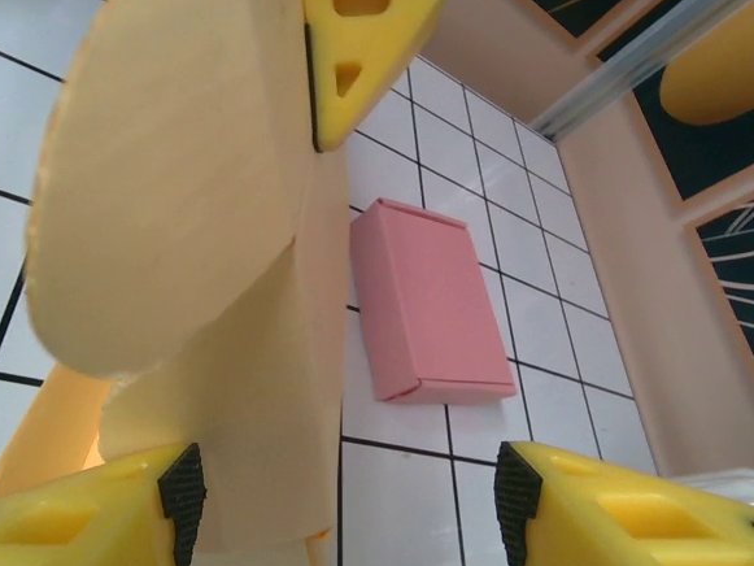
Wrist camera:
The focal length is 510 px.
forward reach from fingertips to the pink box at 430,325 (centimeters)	24.8
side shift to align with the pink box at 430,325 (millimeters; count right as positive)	63
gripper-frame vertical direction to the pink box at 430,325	down
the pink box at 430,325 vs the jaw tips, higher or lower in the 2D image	higher
